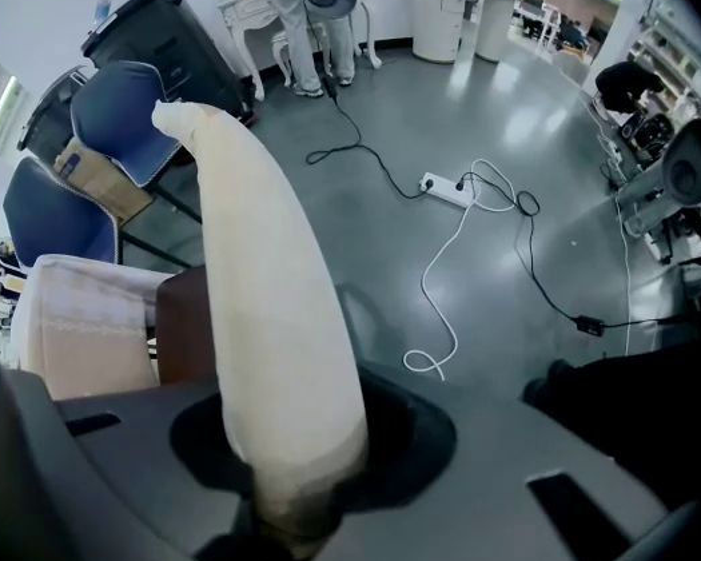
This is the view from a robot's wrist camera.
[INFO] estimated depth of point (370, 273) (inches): 30
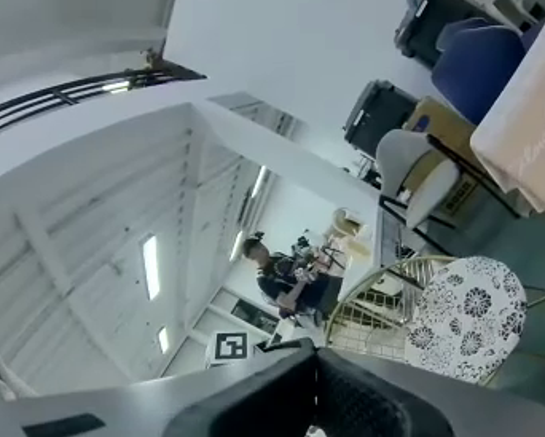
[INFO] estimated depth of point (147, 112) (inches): 67
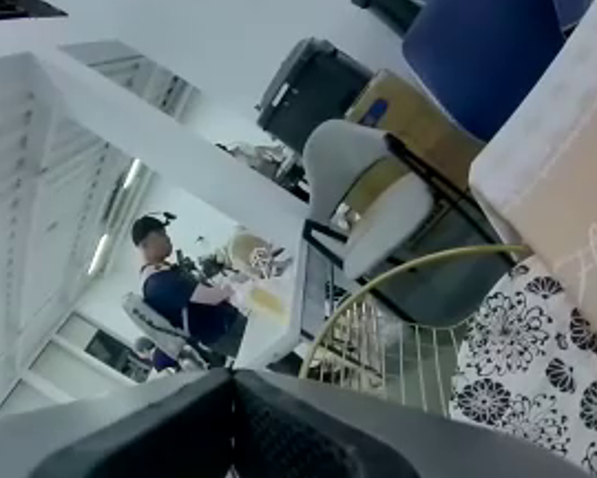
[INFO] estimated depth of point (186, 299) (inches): 72
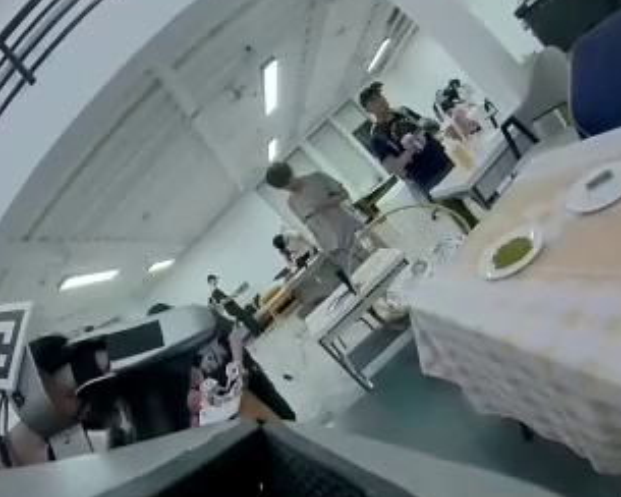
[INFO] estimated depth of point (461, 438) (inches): 39
